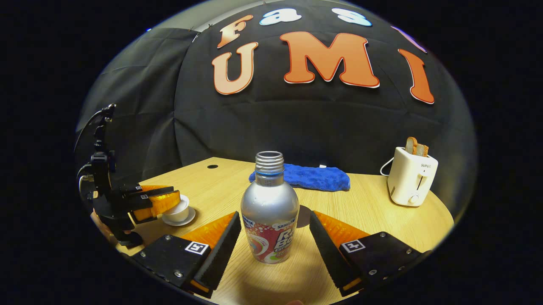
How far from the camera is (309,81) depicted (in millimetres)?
420

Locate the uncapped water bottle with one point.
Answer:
(270, 212)

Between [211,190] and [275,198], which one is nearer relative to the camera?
[275,198]

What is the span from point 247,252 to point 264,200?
16.8 centimetres

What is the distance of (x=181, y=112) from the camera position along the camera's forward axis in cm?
79.7

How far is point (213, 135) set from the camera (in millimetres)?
737

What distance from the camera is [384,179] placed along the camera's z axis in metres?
0.412

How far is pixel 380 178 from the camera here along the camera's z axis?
42.9cm

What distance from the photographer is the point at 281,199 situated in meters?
0.117

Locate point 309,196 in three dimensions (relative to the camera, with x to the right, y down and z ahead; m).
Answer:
(0.106, 0.135, 0.373)

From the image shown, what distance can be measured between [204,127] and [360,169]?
87.0 centimetres

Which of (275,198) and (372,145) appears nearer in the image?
(275,198)

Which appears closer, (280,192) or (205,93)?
(280,192)

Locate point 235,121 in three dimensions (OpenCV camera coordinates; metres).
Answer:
(-0.183, -0.192, 0.640)

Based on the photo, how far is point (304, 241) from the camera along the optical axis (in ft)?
0.676

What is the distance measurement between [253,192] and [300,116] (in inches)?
17.95

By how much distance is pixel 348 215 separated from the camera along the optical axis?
0.263 m

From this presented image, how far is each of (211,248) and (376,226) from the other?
324mm
